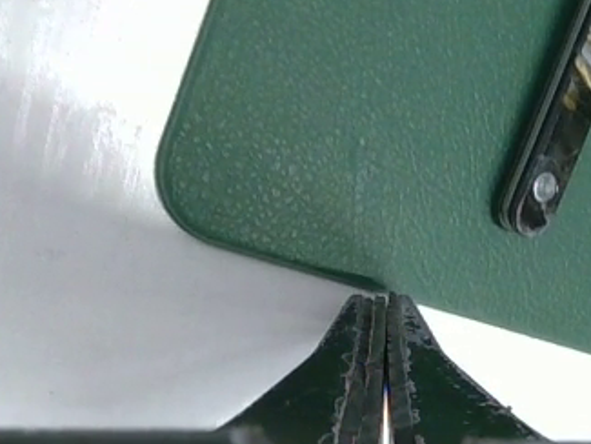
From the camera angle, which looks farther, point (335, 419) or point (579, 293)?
point (579, 293)

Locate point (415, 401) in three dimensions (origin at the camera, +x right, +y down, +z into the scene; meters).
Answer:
(0.015, 0.022, 0.086)

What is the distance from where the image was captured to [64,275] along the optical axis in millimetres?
127

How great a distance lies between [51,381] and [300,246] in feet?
0.166

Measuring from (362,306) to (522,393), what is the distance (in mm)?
67

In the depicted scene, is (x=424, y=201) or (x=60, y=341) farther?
(x=424, y=201)

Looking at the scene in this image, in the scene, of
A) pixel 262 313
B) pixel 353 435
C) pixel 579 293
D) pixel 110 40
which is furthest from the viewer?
pixel 579 293

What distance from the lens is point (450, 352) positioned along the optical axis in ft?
0.531

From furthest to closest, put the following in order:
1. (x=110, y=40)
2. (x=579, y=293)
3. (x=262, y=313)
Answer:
1. (x=579, y=293)
2. (x=262, y=313)
3. (x=110, y=40)

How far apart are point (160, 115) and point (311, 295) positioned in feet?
0.152

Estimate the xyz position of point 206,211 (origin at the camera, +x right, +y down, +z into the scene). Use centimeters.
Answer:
(-1.6, -0.2, 13.4)

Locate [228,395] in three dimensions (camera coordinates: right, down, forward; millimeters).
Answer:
(-13, 34, 143)

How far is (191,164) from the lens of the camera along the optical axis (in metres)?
0.131

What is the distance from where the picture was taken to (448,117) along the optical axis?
148 millimetres

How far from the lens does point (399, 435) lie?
0.076 m

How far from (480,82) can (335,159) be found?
37mm

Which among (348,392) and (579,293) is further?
(579,293)

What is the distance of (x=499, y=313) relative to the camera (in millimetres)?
163

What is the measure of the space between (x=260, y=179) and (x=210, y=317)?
0.028 metres

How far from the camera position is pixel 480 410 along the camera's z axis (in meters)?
0.083

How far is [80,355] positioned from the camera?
130 mm

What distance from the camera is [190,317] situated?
0.449 feet

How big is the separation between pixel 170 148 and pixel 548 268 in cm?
9.4
